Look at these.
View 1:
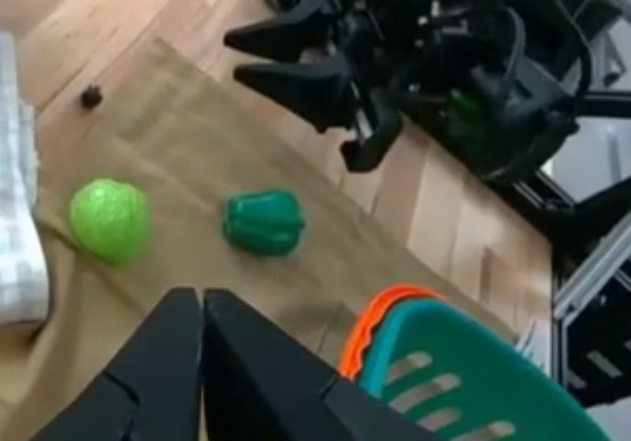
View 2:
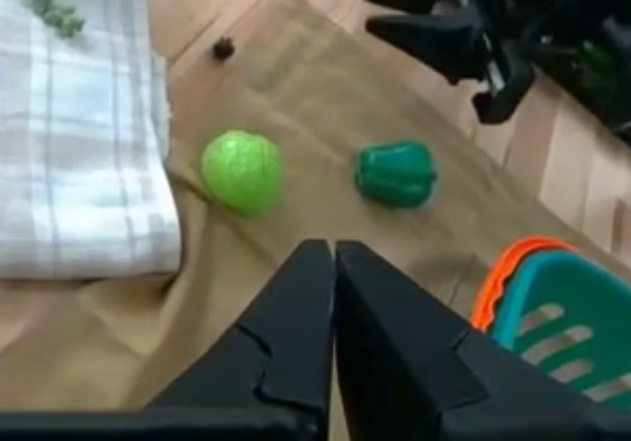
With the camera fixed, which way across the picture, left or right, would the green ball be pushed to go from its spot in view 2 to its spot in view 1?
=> Left.
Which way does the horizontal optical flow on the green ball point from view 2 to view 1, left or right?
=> Left.
